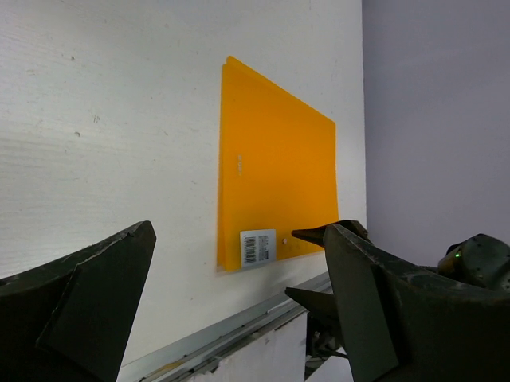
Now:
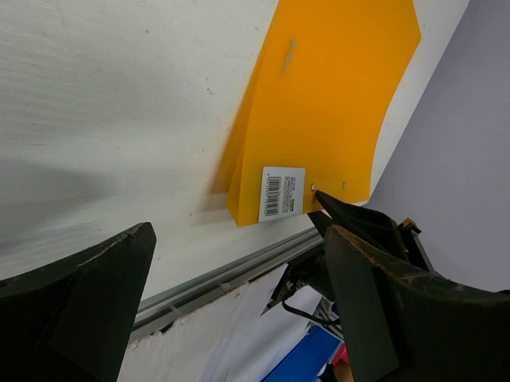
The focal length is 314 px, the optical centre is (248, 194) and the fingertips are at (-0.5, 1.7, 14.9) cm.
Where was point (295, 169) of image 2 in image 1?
[266, 230]
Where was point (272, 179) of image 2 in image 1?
[248, 239]
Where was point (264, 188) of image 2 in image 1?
[243, 245]
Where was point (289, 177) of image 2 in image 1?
[262, 236]
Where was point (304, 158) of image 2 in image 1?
[273, 221]
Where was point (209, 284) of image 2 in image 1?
[243, 334]
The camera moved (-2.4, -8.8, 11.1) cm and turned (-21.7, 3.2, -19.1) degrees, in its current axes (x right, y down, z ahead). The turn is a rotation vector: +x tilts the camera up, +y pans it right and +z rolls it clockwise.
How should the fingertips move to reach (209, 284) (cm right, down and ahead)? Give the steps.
In image 1: (243, 334)
Lens distortion: small
With the camera's turn undone = (243, 334) rotated by (21.7, -3.2, 19.1) degrees = (203, 198)
Parallax in y = 198 - 284 = -86 px
Pixels from centre = 198 - 194 = 4 px
Depth = (focal length * move down - pixels from centre * move ahead) / parallax = (314 * (-8.8) - 4 * 11.1) / (-86) = (-2763.2 - 44.4) / (-86) = -2807.6 / (-86) = 32.6 cm
Right of the camera = (x - centre x) * depth / focal length = (209 - 248) * 32.6 / 314 = -4.0 cm
Down from the camera = (y - centre y) * depth / focal length = (284 - 194) * 32.6 / 314 = 9.3 cm
From the fingertips = (right, down, depth) - fingertips = (-4.0, 9.3, 32.6) - (-0.5, 1.7, 14.9) = (-3.5, 7.6, 17.7) cm
If I closed now, would that point be between the fingertips? no
